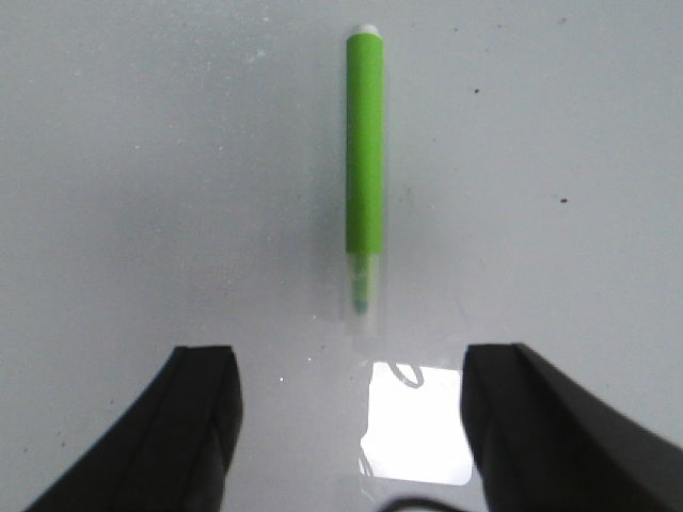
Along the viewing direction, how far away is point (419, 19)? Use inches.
Point (419, 19) has a depth from the camera of 9.5 in.

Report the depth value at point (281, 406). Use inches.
Point (281, 406) has a depth from the camera of 9.3 in.

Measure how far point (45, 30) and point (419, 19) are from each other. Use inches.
From point (45, 30) to point (419, 19) it is 6.7 in.

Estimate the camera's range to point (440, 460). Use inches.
The distance between the lens and point (440, 460) is 9.3 in.

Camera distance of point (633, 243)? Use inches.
The depth of point (633, 243) is 9.4 in.

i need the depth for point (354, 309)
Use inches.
From the lens, point (354, 309) is about 9.4 in away.

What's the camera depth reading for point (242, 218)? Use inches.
Relative to the camera, point (242, 218) sits at a depth of 9.4 in.

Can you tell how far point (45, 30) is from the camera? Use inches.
Relative to the camera, point (45, 30) sits at a depth of 9.5 in.

